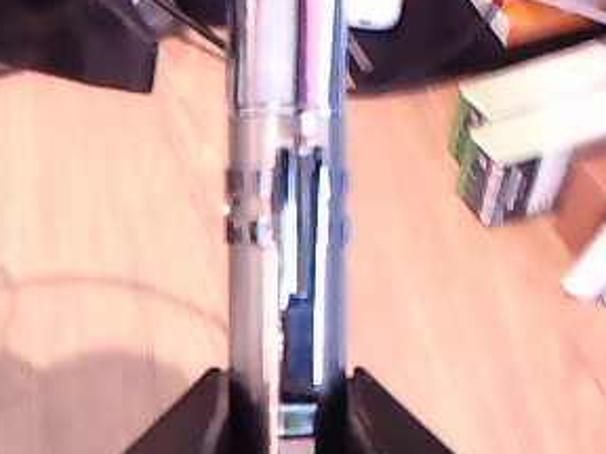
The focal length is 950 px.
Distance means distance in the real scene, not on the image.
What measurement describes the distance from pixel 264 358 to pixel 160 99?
514 mm

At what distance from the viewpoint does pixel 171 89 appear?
2.044ft

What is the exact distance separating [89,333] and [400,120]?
9.67 inches

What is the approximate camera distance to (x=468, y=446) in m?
0.46

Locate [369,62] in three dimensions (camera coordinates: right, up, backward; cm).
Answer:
(4.4, 11.0, -63.2)

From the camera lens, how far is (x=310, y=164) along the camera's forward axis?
118mm

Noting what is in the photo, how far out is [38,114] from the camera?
60.1 centimetres

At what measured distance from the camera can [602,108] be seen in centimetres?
55.6

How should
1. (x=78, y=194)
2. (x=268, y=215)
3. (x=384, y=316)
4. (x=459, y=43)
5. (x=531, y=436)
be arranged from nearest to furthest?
(x=268, y=215), (x=531, y=436), (x=384, y=316), (x=78, y=194), (x=459, y=43)

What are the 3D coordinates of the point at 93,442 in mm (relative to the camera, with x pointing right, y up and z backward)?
(-99, -102, -452)

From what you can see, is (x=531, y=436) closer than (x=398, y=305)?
Yes

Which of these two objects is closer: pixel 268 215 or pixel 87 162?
pixel 268 215

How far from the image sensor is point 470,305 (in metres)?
0.52

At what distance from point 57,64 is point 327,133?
8.4 centimetres

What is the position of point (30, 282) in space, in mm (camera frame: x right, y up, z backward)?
(-147, -30, -512)

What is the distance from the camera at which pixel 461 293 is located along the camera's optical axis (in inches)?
20.66

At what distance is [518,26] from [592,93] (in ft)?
0.29

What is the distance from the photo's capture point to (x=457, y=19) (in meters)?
0.66

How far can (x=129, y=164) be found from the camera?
1.886 ft

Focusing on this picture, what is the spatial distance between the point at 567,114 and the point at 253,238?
1.523 feet

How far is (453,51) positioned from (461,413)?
265 millimetres

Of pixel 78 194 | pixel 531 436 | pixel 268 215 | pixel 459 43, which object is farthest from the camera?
pixel 459 43
